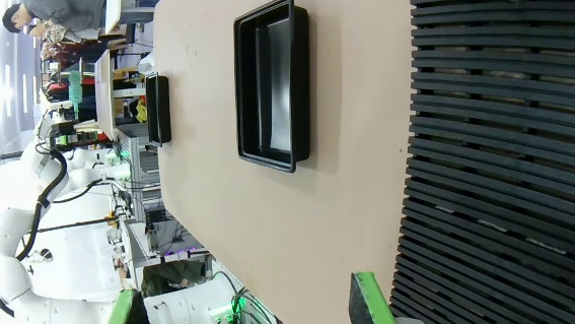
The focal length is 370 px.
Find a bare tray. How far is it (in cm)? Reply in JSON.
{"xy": [272, 82], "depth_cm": 45.0}
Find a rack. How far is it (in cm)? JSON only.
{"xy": [497, 143], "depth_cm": 19.5}
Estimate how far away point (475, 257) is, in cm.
22.0
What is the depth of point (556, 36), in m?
0.14
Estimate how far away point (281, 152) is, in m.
0.45
